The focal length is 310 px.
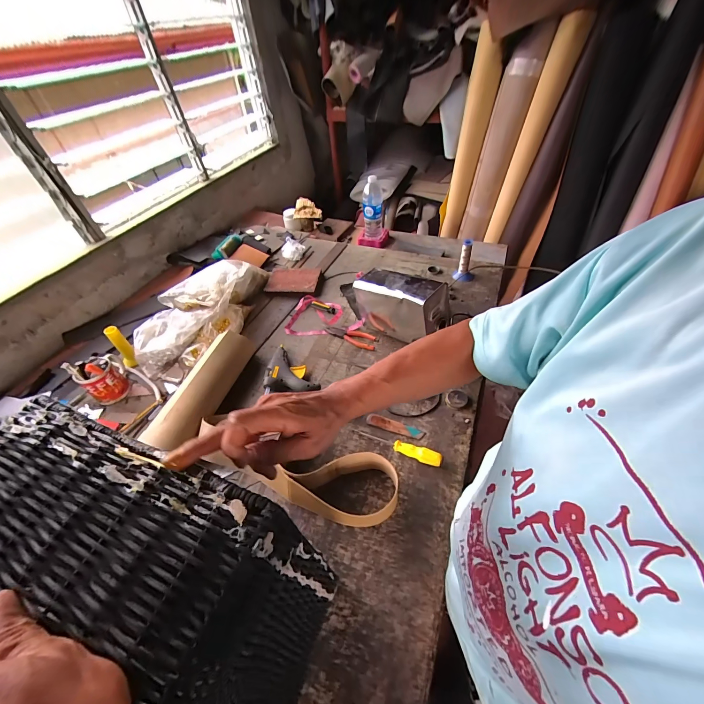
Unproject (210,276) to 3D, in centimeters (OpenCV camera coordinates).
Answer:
(-45.7, -24.5, 100.9)

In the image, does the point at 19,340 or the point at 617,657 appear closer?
the point at 617,657

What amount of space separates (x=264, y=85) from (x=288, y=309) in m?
1.384

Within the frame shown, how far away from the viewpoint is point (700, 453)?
0.541ft

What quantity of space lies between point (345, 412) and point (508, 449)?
7.09 inches

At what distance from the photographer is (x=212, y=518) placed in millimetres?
216

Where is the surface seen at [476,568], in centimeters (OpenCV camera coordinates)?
(13.0, 22.6, 32.6)

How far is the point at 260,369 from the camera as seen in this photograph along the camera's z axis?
2.905 feet

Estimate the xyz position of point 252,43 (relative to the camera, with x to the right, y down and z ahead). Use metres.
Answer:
(-0.482, -1.498, 1.516)

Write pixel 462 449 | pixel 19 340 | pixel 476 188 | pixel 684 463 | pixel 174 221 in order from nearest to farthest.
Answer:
pixel 684 463 → pixel 462 449 → pixel 19 340 → pixel 174 221 → pixel 476 188

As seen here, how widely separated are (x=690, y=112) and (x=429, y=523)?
5.178 ft

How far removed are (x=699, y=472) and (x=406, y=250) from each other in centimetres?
120.5

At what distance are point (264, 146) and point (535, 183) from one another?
1413mm

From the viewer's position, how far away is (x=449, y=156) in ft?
6.237

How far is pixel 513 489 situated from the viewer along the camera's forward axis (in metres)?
0.300

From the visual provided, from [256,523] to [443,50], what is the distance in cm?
222.4

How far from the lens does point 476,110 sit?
71.36 inches

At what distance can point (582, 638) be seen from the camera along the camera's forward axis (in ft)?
0.668

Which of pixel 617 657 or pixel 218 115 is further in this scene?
pixel 218 115

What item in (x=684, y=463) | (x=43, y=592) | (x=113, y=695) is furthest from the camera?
(x=43, y=592)

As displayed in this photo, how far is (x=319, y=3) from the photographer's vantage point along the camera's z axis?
148.5cm

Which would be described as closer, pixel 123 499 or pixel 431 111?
pixel 123 499

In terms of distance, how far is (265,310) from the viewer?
1070mm
